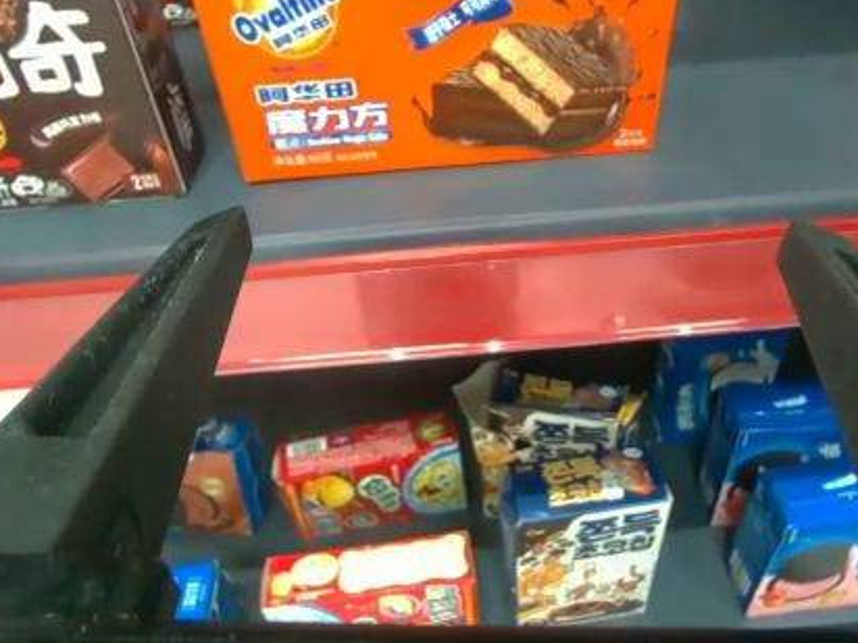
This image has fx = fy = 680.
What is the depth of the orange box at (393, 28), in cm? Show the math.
Actual size ≈ 17.2 cm
Edge pixels: (207, 43), (673, 6)
Size in pixels = sqrt((673 - 207)^2 + (43 - 6)^2) = 467 px
Distance = focal length * actual size / size in pixels = 680 * 17.2 / 467 = 25.0 cm
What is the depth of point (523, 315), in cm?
25.6
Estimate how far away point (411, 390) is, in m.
0.638
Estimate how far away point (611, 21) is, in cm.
25.0
